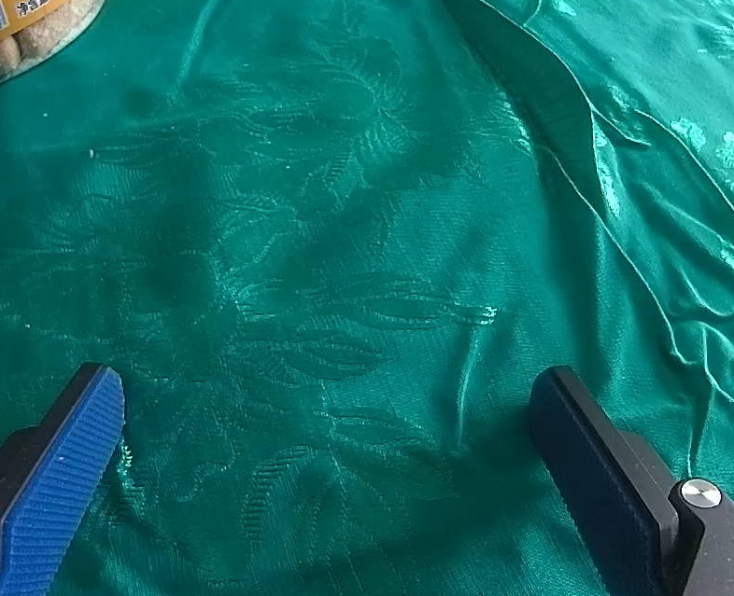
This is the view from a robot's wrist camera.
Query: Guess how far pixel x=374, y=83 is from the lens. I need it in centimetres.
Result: 15.8 centimetres
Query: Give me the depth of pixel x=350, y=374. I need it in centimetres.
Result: 11.6 centimetres
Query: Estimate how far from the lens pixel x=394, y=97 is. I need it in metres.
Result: 0.156 metres
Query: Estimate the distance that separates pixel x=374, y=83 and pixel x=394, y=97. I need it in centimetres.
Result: 0.8 centimetres
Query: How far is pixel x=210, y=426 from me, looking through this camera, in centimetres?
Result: 10.9 centimetres
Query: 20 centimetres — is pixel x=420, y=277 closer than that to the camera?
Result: Yes
